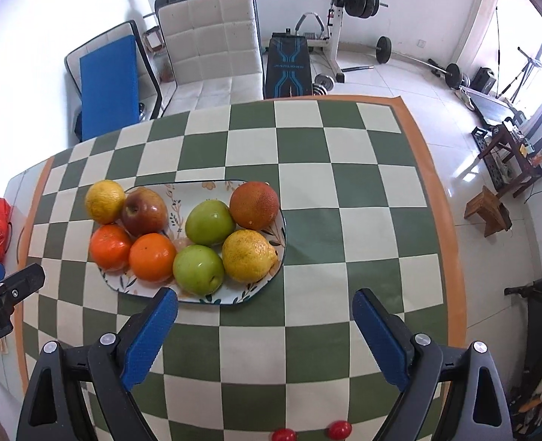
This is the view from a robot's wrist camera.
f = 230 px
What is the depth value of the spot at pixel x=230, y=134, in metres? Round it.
0.36 metres
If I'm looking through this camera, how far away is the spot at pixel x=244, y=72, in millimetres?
854 millimetres
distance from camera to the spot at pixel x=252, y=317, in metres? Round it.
0.26 metres
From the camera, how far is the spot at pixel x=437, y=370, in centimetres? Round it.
5 centimetres
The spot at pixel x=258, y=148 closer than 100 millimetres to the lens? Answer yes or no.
no
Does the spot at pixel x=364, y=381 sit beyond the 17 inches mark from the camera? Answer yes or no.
no
